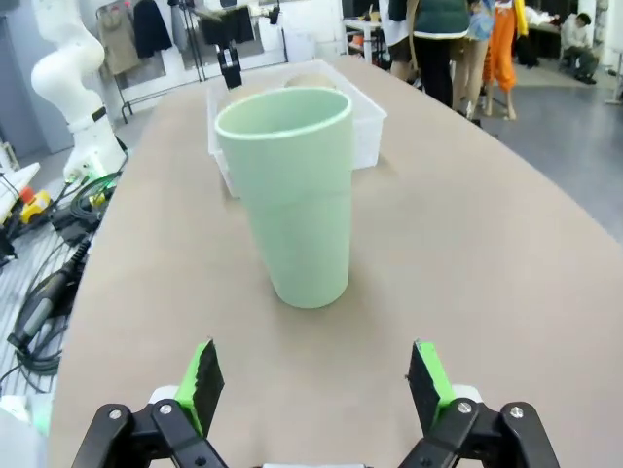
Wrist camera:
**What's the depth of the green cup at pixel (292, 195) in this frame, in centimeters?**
It's about 20.5 cm away.

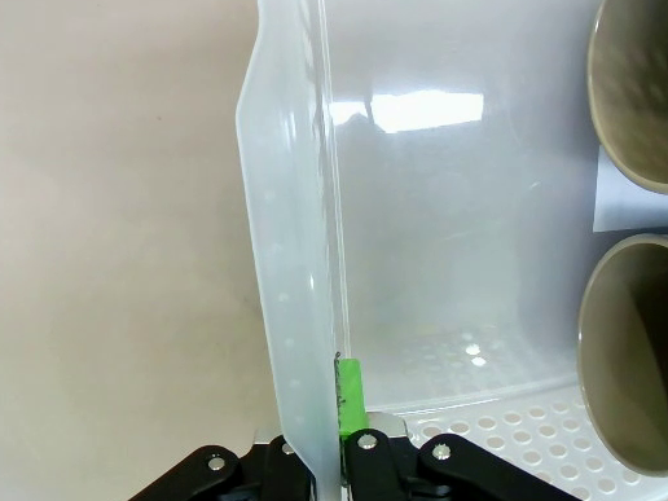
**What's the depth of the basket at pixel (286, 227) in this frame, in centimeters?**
It's about 8.9 cm away.

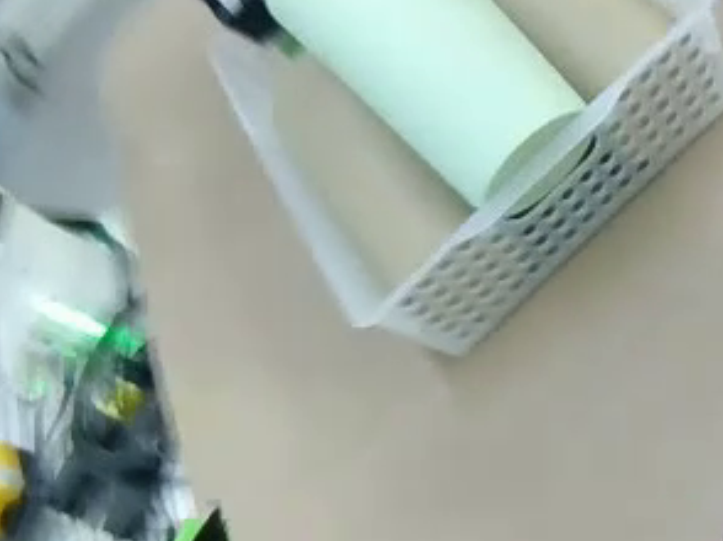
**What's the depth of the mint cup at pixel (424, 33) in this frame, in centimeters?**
It's about 36.9 cm away.

